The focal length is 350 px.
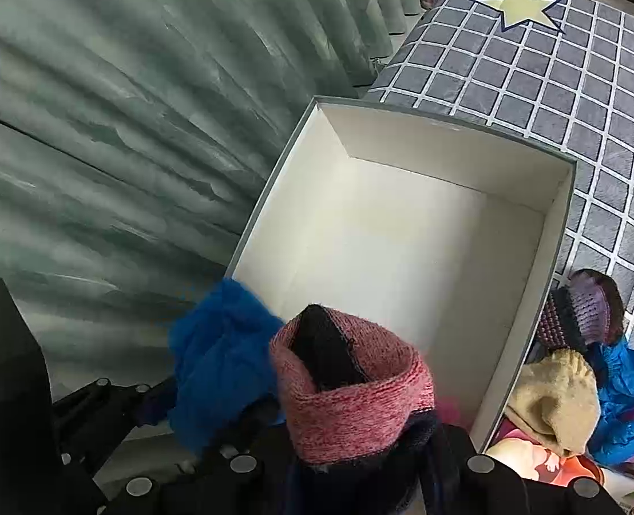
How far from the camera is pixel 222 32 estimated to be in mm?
581

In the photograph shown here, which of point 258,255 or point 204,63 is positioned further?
point 204,63

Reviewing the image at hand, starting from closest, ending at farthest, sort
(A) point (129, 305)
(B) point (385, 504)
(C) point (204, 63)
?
(B) point (385, 504), (C) point (204, 63), (A) point (129, 305)

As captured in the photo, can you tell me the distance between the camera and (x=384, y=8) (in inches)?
36.47

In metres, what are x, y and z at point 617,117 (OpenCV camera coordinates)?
(0.299, -0.163, 0.246)

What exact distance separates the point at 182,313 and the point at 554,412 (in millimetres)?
735

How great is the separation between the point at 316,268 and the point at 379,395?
0.832 ft

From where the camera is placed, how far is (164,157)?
60.1 centimetres

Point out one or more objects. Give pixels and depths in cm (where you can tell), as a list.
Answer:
- beige hat [554, 402]: 15.9 cm
- purple knitted hat [583, 311]: 18.9 cm
- box [548, 258]

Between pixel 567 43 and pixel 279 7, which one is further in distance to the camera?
pixel 279 7

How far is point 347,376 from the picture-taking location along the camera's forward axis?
0.093 m

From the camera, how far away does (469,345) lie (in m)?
0.258

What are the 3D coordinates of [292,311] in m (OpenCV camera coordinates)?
(-0.024, 0.050, 0.327)

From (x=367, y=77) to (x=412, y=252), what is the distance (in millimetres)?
911

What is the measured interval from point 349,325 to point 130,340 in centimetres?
65.7

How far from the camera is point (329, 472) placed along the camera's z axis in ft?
0.257

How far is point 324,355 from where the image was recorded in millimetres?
101

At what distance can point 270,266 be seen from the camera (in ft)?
0.958
